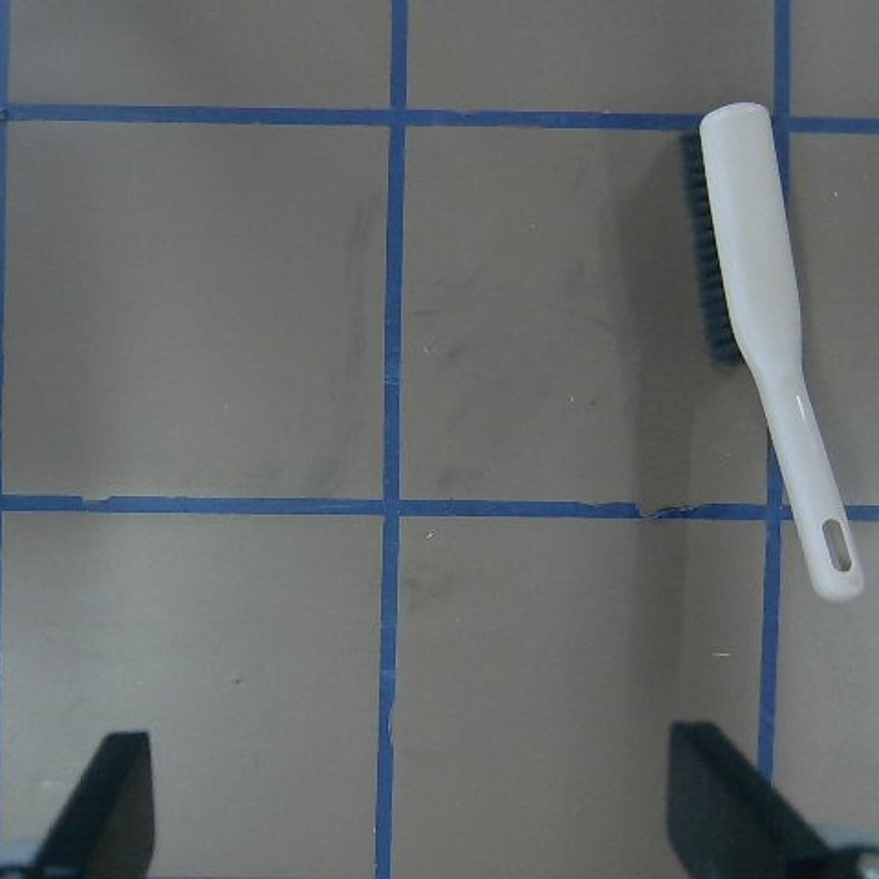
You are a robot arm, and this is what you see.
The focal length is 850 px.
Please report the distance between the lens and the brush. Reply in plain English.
47.0 cm.
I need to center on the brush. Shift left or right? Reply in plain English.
Going by the photo, right.
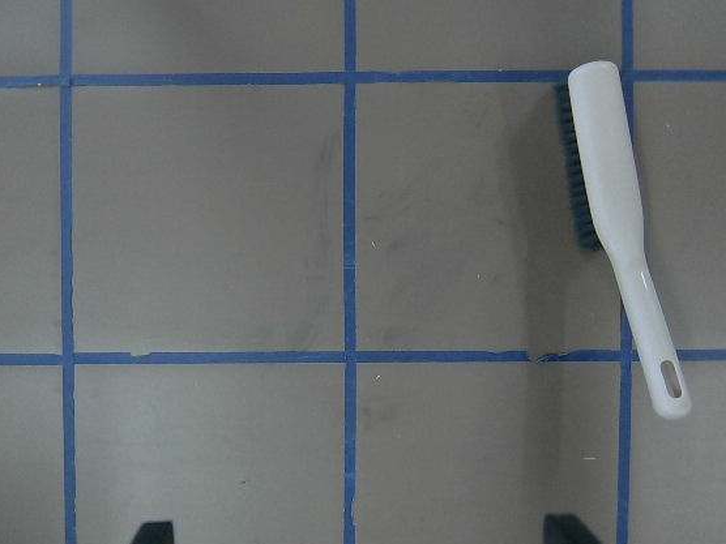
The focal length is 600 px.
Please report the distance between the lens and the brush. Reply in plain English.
46.8 cm.
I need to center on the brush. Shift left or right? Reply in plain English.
Going by the photo, right.
